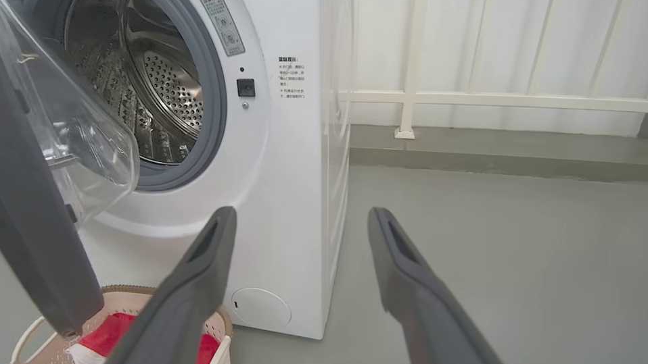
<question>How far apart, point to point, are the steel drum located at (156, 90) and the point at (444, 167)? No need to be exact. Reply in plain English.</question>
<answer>Between the steel drum located at (156, 90) and the point at (444, 167), the distance is 0.97 m.</answer>
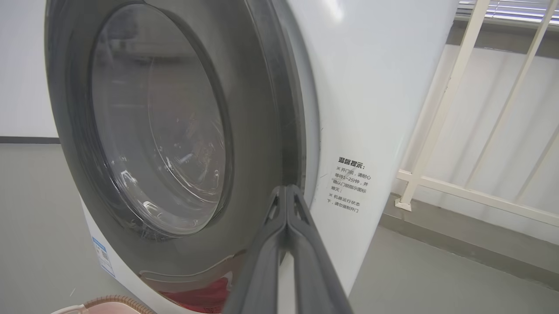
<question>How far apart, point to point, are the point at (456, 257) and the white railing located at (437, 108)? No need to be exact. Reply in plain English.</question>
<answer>Between the point at (456, 257) and the white railing located at (437, 108), the distance is 0.63 m.</answer>
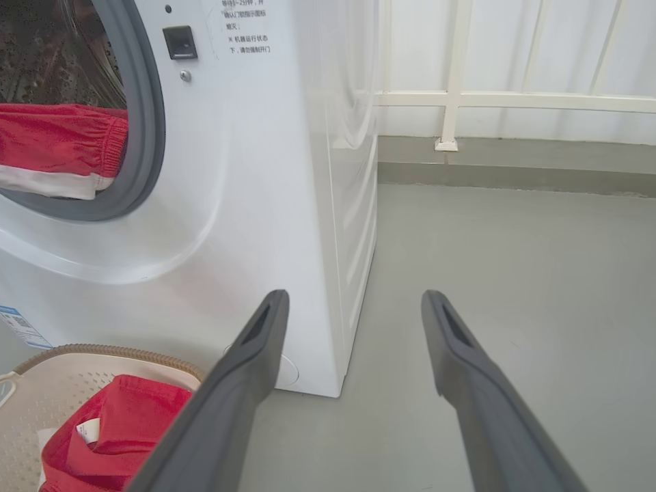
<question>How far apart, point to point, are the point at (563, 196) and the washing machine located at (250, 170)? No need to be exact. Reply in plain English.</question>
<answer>Between the point at (563, 196) and the washing machine located at (250, 170), the distance is 1.01 m.</answer>
